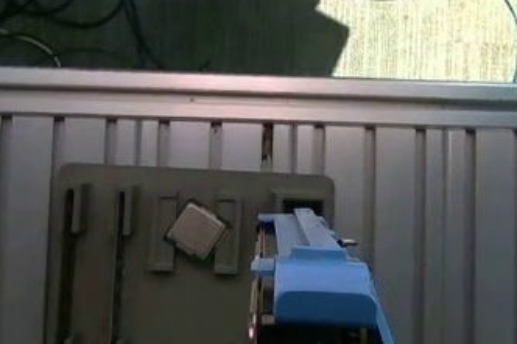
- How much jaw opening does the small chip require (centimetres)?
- 3.5 centimetres.
